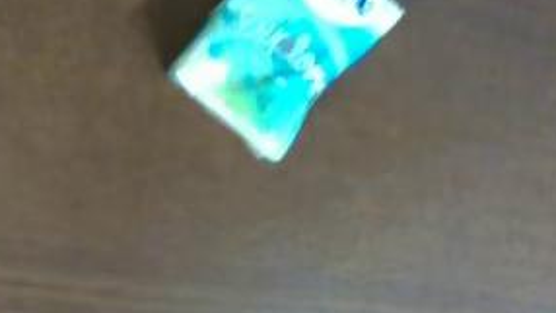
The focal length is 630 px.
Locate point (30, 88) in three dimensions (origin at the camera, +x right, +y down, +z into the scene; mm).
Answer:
(-99, -27, 241)

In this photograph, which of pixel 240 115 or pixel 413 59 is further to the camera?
pixel 413 59

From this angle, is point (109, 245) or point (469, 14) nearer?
point (109, 245)

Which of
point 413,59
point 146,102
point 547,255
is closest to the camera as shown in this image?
point 146,102

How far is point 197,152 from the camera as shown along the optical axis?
26.0 centimetres

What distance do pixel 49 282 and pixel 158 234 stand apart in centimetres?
5.0

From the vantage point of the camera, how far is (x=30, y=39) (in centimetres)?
23.8

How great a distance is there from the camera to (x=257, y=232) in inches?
10.63

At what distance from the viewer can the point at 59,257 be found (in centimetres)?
25.1

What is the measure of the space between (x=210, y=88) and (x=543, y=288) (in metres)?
0.180

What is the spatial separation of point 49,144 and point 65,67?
0.032 meters

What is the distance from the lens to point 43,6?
23.8cm

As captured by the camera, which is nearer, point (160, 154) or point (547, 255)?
point (160, 154)

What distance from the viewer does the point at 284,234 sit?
0.895ft

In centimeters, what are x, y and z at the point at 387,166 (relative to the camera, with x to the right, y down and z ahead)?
(4.5, 0.4, 27.9)

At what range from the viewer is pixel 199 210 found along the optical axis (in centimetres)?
26.3

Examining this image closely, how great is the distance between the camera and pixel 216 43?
229 mm

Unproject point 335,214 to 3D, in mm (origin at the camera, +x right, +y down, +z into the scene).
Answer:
(23, 25, 277)

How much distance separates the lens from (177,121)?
25.6 centimetres

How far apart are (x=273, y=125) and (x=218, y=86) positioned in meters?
0.024

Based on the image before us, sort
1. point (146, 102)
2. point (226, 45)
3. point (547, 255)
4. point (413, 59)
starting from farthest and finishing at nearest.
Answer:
point (547, 255) → point (413, 59) → point (146, 102) → point (226, 45)

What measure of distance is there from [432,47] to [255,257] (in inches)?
4.48

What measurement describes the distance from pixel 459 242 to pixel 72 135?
17.3 centimetres
